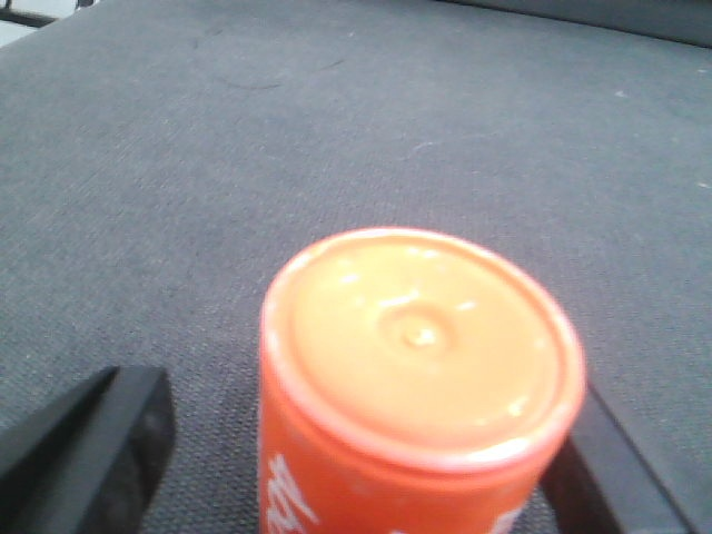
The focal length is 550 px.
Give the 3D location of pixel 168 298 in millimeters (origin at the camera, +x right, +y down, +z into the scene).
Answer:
(-53, 17, 165)

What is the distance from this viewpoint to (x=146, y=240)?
18.4 cm

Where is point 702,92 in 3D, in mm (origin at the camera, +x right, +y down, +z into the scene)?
(247, -104, 380)

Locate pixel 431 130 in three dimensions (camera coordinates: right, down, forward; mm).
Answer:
(44, -57, 276)

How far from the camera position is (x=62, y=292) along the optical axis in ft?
0.530

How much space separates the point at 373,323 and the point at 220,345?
0.263ft

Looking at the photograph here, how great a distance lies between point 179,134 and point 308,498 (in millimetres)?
190

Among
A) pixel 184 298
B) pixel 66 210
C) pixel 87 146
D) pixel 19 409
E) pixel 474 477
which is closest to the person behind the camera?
pixel 474 477

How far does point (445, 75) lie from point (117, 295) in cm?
24.7

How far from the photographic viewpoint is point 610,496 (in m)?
0.073

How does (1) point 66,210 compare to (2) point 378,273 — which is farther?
(1) point 66,210

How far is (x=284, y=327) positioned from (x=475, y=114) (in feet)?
0.806

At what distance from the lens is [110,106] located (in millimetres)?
249

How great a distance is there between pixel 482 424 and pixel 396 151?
0.194 m

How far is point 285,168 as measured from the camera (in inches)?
9.03

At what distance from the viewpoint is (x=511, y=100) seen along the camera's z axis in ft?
1.051

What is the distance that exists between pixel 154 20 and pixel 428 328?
31.7 cm

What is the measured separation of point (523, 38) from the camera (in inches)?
16.43

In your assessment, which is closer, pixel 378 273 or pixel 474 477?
pixel 474 477

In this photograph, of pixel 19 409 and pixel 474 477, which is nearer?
pixel 474 477

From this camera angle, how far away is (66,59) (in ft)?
0.913

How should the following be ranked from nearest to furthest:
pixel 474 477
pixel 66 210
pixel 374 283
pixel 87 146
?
pixel 474 477, pixel 374 283, pixel 66 210, pixel 87 146

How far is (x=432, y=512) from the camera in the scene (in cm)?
7.2
